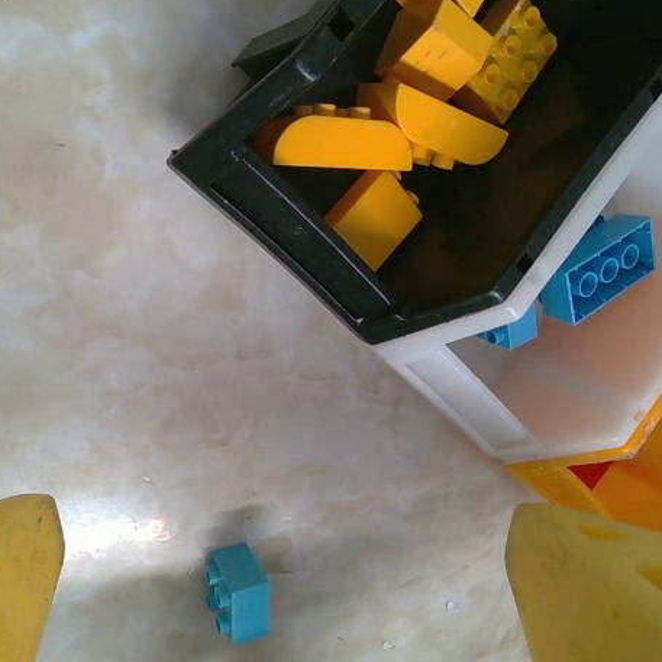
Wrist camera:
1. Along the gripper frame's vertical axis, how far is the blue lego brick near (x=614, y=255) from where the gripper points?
The gripper should go 2.8 centimeters down.
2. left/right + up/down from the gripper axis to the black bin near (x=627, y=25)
Shift 14.2 centimeters right and 7.9 centimeters up.
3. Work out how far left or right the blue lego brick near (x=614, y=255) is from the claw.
Roughly 17.1 centimeters right.
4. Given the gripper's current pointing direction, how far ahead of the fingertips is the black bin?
Still 19.7 centimeters.
